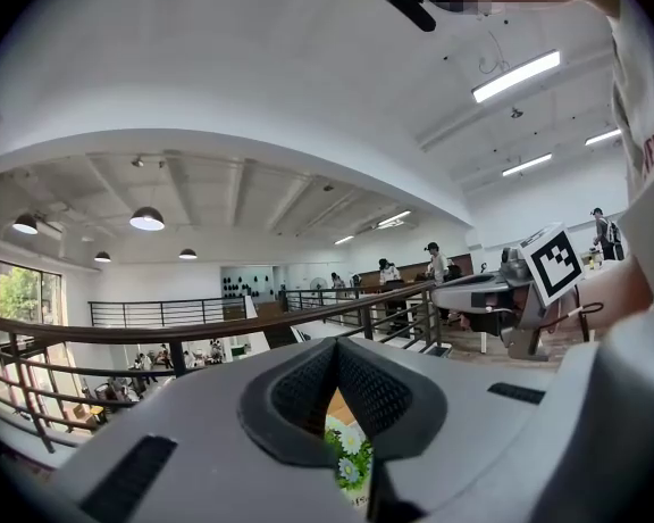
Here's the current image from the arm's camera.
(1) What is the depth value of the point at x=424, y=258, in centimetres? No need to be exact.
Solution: 515 cm
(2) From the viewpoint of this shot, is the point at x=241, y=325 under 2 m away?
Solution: yep
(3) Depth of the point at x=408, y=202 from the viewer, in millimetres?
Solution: 2247 mm
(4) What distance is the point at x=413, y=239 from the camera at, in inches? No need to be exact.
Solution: 212 in
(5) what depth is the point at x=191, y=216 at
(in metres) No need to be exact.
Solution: 4.57 m
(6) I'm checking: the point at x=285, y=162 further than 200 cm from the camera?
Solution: nope
